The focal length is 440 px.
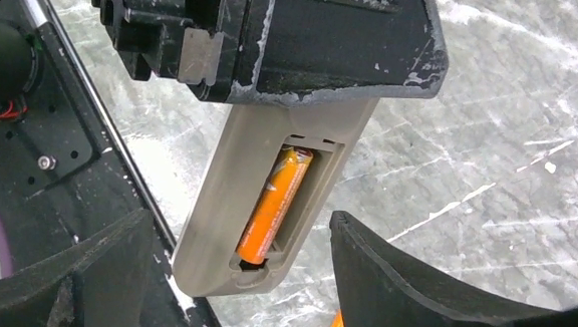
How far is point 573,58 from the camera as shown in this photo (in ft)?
1.020

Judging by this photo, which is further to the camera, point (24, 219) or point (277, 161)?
point (24, 219)

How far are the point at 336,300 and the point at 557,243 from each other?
154 mm

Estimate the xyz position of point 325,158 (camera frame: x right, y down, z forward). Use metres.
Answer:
(0.012, -0.002, 0.150)

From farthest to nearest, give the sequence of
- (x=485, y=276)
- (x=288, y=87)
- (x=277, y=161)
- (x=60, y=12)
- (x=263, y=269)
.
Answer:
(x=60, y=12) → (x=485, y=276) → (x=263, y=269) → (x=277, y=161) → (x=288, y=87)

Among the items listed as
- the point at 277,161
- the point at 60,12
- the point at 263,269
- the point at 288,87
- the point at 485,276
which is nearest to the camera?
the point at 288,87

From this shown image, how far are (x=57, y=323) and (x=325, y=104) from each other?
0.302ft

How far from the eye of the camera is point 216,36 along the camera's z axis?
7.4cm

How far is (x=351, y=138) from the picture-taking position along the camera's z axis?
0.148 m

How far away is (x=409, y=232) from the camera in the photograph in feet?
1.022

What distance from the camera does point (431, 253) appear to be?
310 millimetres

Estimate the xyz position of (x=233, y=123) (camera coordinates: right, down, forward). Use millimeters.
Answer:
(-17, -12, 134)

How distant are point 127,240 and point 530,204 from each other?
0.931ft

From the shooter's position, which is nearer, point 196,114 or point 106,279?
point 106,279

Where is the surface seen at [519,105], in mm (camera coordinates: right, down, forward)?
(158, -40, 311)

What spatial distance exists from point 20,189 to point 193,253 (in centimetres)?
24.0

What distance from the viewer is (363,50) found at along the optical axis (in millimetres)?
115

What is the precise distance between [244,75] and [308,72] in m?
0.030

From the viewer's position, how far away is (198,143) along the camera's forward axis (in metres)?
0.321

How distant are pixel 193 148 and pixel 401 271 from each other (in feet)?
0.824

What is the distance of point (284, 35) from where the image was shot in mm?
99

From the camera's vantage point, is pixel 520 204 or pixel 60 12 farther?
pixel 60 12

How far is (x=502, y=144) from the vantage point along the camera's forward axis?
311 millimetres
